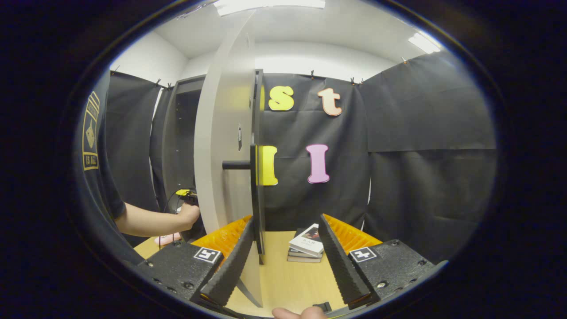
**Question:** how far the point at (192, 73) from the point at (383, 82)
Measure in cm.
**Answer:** Around 153.6 cm

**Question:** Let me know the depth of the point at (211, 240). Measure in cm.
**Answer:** Around 7.4 cm

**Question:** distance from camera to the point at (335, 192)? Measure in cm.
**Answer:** Around 79.0 cm

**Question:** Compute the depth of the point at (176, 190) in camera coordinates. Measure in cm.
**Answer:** Around 36.8 cm

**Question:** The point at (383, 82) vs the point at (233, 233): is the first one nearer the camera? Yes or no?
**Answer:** No

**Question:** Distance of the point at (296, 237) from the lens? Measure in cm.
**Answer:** Around 54.1 cm

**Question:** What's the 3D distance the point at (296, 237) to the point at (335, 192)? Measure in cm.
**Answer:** Around 39.1 cm

